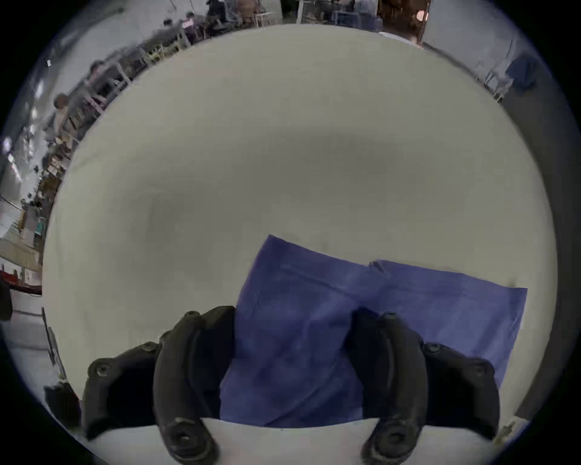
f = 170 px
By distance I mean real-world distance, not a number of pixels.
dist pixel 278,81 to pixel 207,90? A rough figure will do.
About 12 centimeters

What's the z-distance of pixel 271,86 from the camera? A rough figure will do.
About 19 centimeters

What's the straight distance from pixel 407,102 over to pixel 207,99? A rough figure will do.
About 32 centimeters

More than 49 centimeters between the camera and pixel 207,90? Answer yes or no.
No

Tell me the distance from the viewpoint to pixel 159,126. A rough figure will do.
About 20 centimeters

